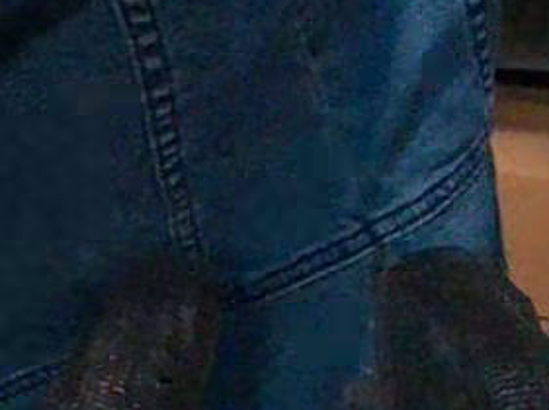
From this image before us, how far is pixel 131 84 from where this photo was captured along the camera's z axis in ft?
0.434

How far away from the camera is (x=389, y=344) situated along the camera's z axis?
0.087 meters

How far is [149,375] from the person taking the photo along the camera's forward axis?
0.226 ft

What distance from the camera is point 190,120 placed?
0.140 m

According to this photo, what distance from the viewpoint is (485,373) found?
0.070 metres

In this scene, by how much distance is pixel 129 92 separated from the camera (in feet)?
0.436

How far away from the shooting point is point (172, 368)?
0.073 m

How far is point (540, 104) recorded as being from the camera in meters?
0.943

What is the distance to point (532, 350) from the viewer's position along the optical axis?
7.3cm
